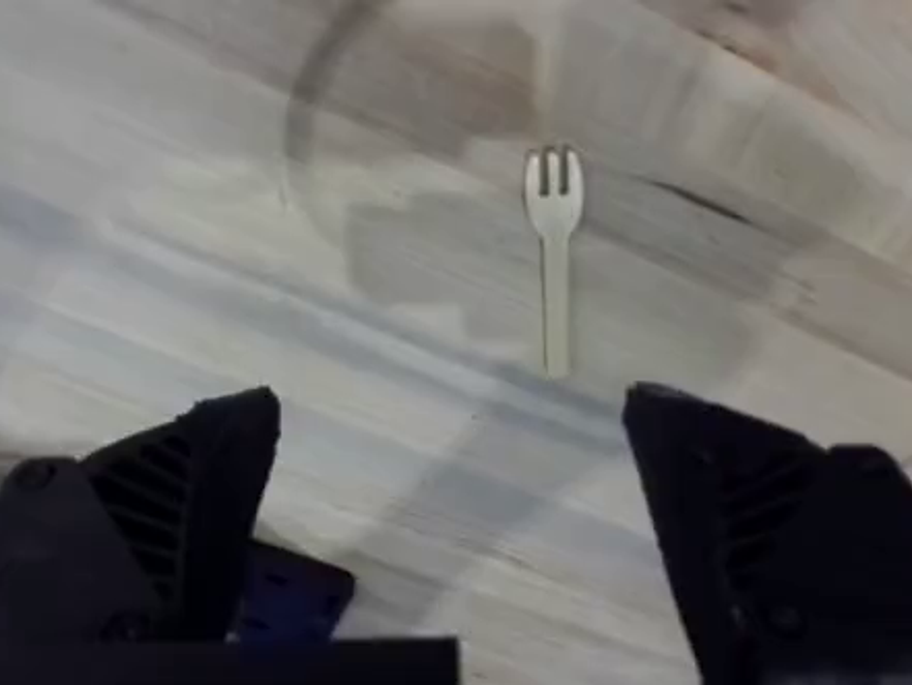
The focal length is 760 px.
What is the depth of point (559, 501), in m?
0.425
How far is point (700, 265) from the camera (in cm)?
35.8
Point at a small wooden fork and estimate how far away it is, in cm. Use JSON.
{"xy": [553, 249], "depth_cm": 34.9}
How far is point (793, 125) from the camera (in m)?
0.328
